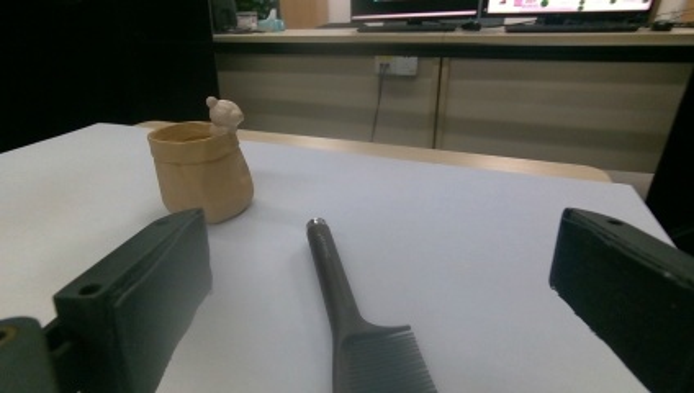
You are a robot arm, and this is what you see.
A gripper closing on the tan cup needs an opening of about 2.9 in.
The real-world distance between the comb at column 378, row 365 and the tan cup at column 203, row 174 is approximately 8.3 in.
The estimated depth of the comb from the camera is 7.1 in.
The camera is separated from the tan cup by 11.8 in.
